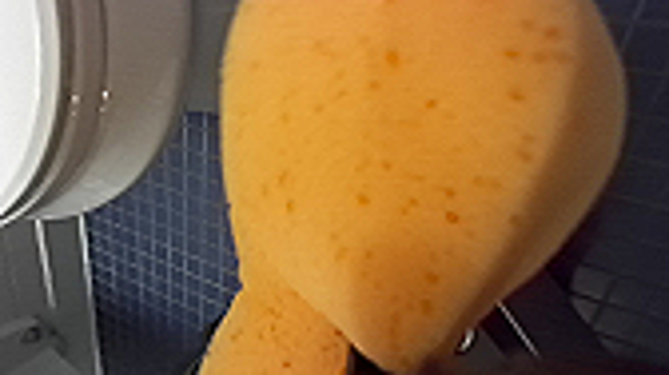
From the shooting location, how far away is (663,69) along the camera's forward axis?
1.352 feet

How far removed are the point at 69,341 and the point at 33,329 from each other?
163 mm

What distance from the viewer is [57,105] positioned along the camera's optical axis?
180 millimetres

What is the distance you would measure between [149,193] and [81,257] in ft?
1.273

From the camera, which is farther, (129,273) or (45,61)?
(129,273)

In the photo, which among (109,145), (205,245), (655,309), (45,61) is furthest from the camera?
(205,245)

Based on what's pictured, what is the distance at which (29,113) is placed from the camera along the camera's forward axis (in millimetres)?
187

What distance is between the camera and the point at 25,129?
7.44 inches

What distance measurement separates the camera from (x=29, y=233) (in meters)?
0.876

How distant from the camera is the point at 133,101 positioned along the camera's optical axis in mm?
217

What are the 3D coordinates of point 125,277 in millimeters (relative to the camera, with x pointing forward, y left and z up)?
(976, 562, -244)

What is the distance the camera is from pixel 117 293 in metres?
1.015

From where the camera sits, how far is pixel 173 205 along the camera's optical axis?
2.697 ft

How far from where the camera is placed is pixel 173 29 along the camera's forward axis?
21.8 cm

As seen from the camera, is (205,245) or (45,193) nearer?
(45,193)

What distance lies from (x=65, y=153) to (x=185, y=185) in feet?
1.994

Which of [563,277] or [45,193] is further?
[563,277]

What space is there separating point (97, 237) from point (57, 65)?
97.9cm

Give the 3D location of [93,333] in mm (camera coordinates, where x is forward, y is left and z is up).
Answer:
(1123, 752, -463)

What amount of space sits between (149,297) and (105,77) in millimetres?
911

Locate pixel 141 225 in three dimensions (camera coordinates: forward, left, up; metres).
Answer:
(0.889, 0.470, -0.089)

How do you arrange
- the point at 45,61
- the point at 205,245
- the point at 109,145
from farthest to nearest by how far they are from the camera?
the point at 205,245 > the point at 109,145 > the point at 45,61

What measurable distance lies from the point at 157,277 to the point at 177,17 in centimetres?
85.2
